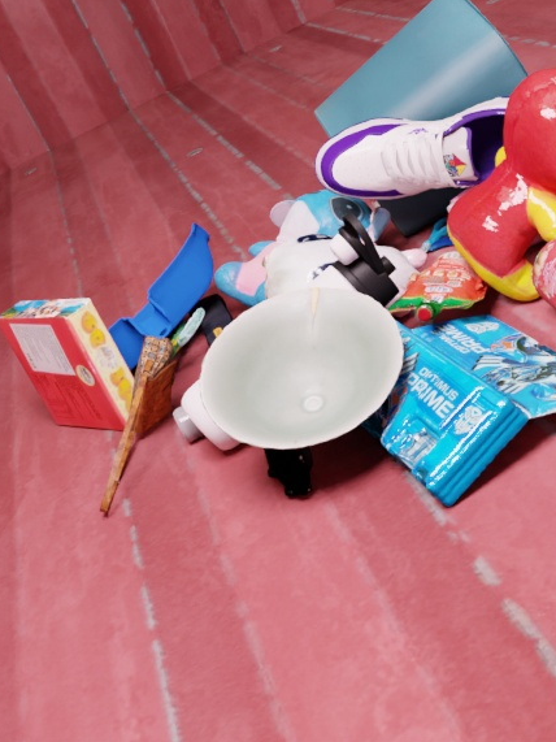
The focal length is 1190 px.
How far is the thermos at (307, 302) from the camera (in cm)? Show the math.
Edges: (356, 207), (219, 449)
Physical size across the view: about 25.3 cm
Apparent size = sqrt((356 - 219)^2 + (449 - 207)^2) = 278 px
Depth = focal length * physical size / apparent size = 1190 * 25.3 / 278 = 108.3 cm
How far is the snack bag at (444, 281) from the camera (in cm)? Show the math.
Edges: (394, 316), (463, 259)
Physical size across the view: about 8.3 cm
Apparent size = sqrt((463 - 394)^2 + (316 - 259)^2) = 89 px
Depth = focal length * physical size / apparent size = 1190 * 8.3 / 89 = 111.0 cm
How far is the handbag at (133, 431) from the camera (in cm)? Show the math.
Edges: (155, 337), (108, 515)
Physical size across the view: about 17.6 cm
Apparent size = sqrt((155 - 108)^2 + (515 - 337)^2) = 184 px
Depth = focal length * physical size / apparent size = 1190 * 17.6 / 184 = 113.8 cm
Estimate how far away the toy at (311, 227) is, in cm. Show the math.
Edges: (216, 286), (362, 201)
Physical size across the view: about 19.1 cm
Apparent size = sqrt((362 - 216)^2 + (286 - 201)^2) = 169 px
Depth = focal length * physical size / apparent size = 1190 * 19.1 / 169 = 134.5 cm
